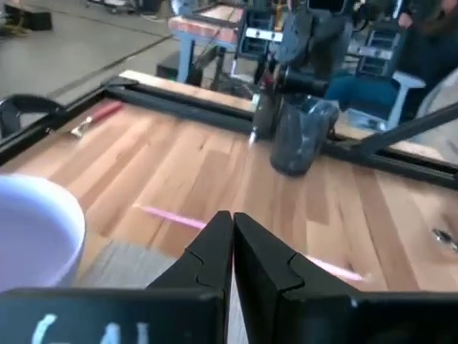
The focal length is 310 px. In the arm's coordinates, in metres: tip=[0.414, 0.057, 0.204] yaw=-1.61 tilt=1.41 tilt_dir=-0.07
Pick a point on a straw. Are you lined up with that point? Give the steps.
Straw: pixel (174, 217)
Going straight down, the gripper lands: below the image
Gap right in the image ≈ -0.026 m
Gap up in the image ≈ 0.248 m
Image right, in the arm's axes = (cos(yaw), sin(yaw)) = (cos(-1.61), sin(-1.61)) = (-0.039, -0.999)
Image up, in the arm's axes = (-sin(yaw), cos(yaw)) = (0.999, -0.039)
Move = gap right · image right + gap up · image up = -0.026 · (-0.039, -0.999) + 0.248 · (0.999, -0.039) = (0.249, 0.016) m
Target = tip + move = (0.414, 0.057) + (0.249, 0.016) = (0.663, 0.073) m
Distance to move = √(0.249² + 0.016²) = 0.250 m
Lined up (within 0.02 m)? 0.250 ≥ 0.02, so no
